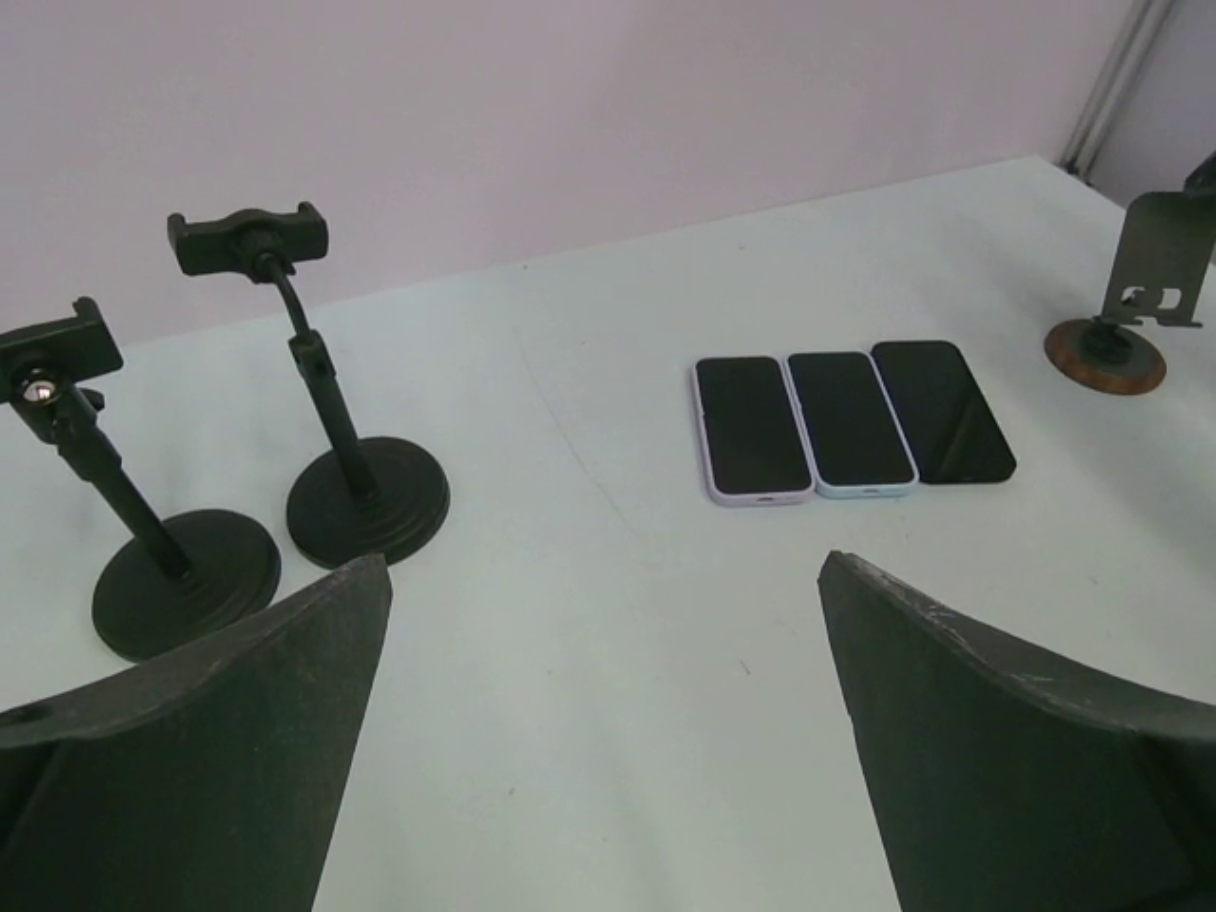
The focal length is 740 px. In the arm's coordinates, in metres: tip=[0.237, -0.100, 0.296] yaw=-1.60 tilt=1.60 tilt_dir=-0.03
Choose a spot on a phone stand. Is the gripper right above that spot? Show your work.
Phone stand: pixel (373, 494)
Where the gripper would land: (622, 882)
Offset right in the image: about -0.171 m
Offset up in the image: about 0.235 m
Image right, in the arm's axes = (cos(yaw), sin(yaw)) = (cos(-1.60), sin(-1.60)) = (-0.029, -1.000)
Image up, in the arm's axes = (-sin(yaw), cos(yaw)) = (1.000, -0.029)
Move = offset right * image right + offset up * image up = -0.171 * (-0.029, -1.000) + 0.235 * (1.000, -0.029) = (0.240, 0.164) m
Goal = tip + move = (0.237, -0.100) + (0.240, 0.164) = (0.477, 0.064) m
Distance to move = sqrt(0.240^2 + 0.164^2) = 0.291 m
Lined up (within 0.02 m)? 0.291 >= 0.02, so no
